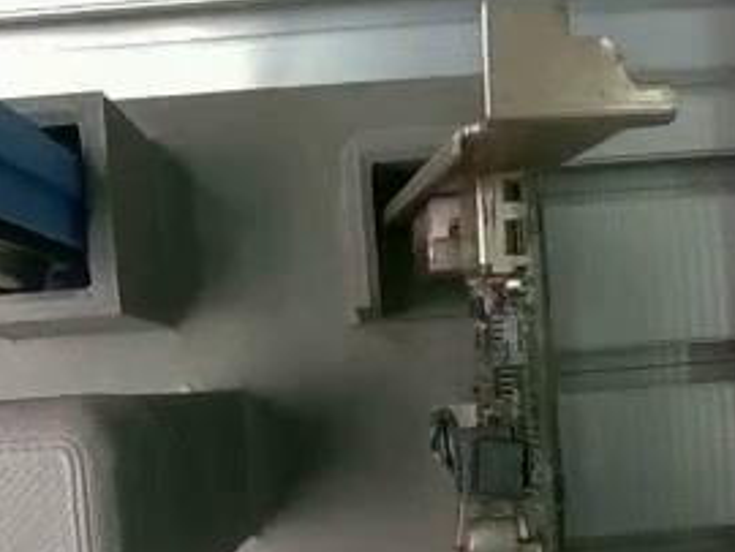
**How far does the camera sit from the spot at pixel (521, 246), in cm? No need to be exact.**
15 cm

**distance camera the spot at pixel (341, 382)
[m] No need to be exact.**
0.22 m

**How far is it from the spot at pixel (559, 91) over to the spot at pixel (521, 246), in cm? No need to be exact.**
4 cm

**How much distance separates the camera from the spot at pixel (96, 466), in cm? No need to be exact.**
8 cm

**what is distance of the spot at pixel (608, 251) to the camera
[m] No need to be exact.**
0.23 m

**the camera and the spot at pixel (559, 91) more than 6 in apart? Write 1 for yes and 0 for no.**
0

